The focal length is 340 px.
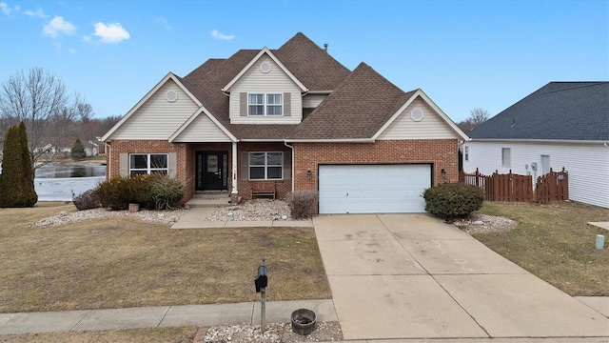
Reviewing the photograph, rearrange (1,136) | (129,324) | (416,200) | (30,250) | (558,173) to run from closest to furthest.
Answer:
(129,324)
(30,250)
(416,200)
(558,173)
(1,136)

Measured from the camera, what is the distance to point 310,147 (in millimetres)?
14062

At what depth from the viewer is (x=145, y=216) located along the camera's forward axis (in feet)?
43.3

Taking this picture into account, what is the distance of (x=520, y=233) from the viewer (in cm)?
1078

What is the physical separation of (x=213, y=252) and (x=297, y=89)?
1040cm

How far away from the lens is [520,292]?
21.5 ft

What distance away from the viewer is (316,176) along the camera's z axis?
14.1 meters

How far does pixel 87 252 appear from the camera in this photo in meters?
9.22

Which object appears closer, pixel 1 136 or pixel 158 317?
pixel 158 317

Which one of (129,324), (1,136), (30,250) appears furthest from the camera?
(1,136)

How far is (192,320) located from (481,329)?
176 inches

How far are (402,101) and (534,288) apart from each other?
901cm

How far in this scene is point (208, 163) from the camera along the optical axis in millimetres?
17906

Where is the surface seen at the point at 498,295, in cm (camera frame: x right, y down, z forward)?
(364, 233, 644)

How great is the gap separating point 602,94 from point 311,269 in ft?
67.5

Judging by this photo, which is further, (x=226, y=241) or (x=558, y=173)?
(x=558, y=173)

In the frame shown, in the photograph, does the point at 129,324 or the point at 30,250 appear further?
the point at 30,250

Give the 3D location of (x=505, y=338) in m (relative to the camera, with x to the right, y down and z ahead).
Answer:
(2.91, 2.41, 4.96)

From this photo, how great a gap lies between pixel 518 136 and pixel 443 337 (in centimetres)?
2077

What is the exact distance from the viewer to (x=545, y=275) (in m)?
7.43

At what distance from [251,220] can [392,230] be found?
508 centimetres

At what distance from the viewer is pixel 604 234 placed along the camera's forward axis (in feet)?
34.9

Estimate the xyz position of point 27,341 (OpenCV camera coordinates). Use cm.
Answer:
(-392, 240, 485)
